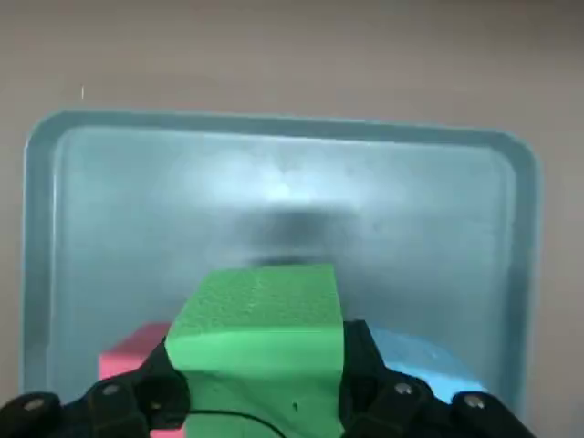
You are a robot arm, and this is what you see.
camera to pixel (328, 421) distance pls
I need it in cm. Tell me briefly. From the viewpoint of this photo, pixel (328, 421) is 11.5 cm away.
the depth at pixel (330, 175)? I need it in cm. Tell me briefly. Along the camera's viewing axis, pixel (330, 175) is 25.0 cm out.
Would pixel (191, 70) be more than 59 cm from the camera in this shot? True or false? false
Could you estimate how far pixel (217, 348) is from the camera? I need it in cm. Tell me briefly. Pixel (217, 348) appears at a camera distance of 10.9 cm.
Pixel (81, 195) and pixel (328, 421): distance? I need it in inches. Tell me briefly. The estimated distance from pixel (328, 421) to pixel (81, 195) is 9.2 in.
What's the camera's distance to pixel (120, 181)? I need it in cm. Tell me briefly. Pixel (120, 181) lies at roughly 25.3 cm from the camera.
